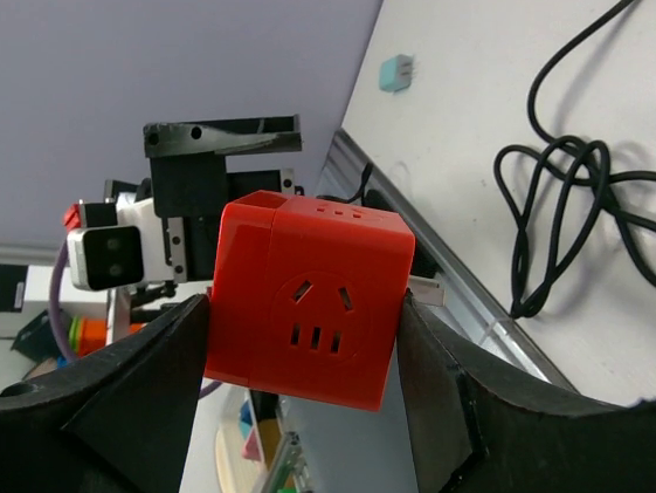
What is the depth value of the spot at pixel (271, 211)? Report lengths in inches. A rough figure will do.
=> 5 in
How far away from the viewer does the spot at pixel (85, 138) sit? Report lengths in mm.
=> 718 mm
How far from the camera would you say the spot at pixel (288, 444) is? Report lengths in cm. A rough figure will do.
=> 89 cm
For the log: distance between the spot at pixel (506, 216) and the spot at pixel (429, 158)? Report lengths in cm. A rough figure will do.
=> 16 cm
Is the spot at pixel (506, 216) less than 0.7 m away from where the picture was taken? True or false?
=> true
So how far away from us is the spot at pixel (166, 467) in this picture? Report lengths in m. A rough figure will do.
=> 0.11 m
